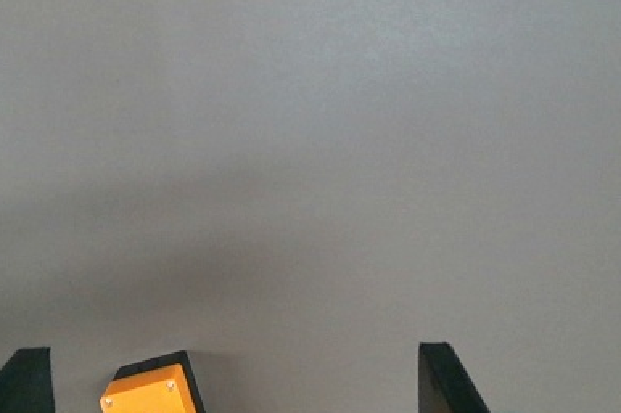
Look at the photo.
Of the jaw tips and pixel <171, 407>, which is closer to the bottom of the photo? pixel <171, 407>
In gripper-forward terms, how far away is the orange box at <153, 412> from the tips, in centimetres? 36.2
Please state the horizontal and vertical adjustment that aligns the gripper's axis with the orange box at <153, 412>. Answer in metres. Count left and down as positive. [0.096, 0.235]
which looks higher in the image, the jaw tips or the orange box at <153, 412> the jaw tips
